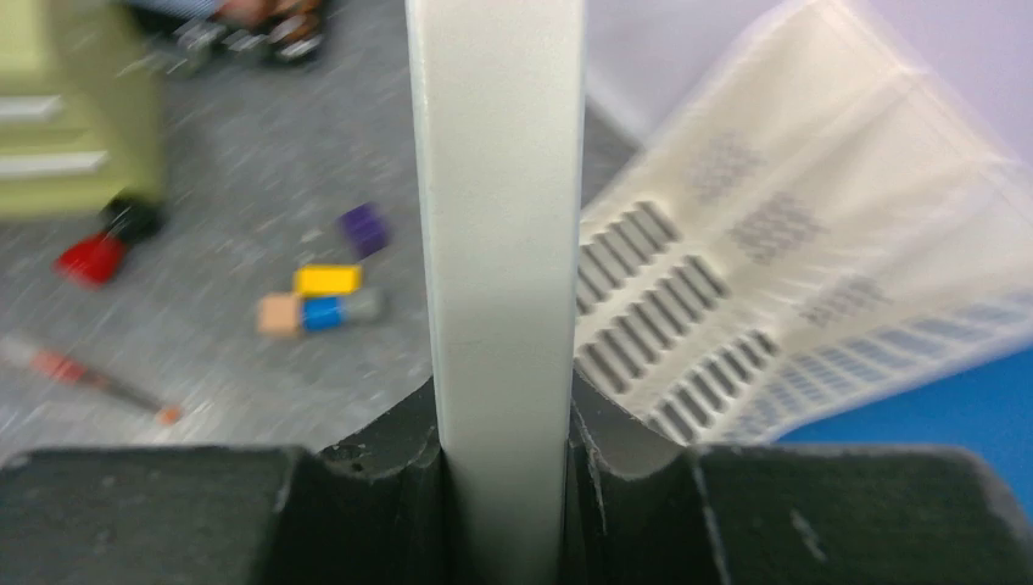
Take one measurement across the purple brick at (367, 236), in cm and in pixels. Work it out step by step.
Actual size ≈ 4.3 cm
Endpoints: (353, 210), (376, 251)
Apparent size = √((376 − 353)² + (251 − 210)²) = 47 px
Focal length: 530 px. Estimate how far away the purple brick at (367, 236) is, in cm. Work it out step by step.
Depth = focal length × actual size / apparent size = 530 × 4.3 / 47 = 48.5 cm
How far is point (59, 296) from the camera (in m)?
0.427
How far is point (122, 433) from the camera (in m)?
0.405
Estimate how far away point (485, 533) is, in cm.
9.4
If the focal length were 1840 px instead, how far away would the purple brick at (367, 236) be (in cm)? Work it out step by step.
Depth = focal length × actual size / apparent size = 1840 × 4.3 / 47 = 168.3 cm
